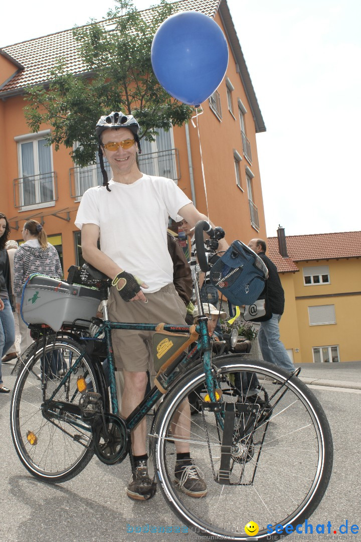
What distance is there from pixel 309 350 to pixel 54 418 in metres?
36.2

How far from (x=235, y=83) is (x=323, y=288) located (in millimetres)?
20430

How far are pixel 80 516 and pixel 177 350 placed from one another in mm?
954

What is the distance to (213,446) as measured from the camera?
7.80ft

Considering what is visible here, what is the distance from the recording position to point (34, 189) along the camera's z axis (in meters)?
17.8

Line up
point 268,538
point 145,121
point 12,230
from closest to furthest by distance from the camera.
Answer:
point 268,538
point 145,121
point 12,230

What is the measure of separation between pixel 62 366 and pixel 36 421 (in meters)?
0.39

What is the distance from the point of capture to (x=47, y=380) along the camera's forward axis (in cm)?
317

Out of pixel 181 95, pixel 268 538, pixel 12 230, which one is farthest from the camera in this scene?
pixel 12 230

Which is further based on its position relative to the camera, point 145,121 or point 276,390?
point 145,121

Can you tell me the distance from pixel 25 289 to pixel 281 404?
1685mm

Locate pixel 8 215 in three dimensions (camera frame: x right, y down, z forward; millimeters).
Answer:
(-5835, -1877, 17938)

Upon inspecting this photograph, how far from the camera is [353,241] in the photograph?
41.3 metres

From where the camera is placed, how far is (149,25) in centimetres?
1130

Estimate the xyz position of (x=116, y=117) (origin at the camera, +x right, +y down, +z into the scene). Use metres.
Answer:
(-0.37, -0.89, 3.05)

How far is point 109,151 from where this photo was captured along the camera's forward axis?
3.06m

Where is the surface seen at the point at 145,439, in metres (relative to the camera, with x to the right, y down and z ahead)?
(-0.19, 0.91, 2.86)

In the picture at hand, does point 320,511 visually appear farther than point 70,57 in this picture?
No

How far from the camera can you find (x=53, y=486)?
3.04 meters

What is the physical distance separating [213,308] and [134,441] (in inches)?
45.8

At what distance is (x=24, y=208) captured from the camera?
17828 mm

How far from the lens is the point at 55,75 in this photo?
11.4m
